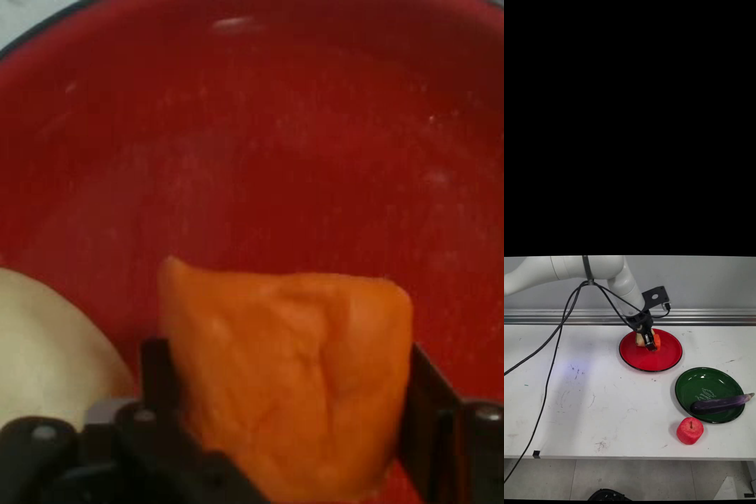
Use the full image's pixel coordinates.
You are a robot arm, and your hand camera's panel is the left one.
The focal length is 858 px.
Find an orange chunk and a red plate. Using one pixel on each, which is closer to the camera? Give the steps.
Orange chunk: pixel (291, 363), depth ~ 15.5 cm
Red plate: pixel (319, 115), depth ~ 25.8 cm
Depths: 15.5 < 25.8
Closer: orange chunk
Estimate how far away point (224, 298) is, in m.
0.158
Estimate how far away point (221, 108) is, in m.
0.262
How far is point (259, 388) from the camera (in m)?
0.155
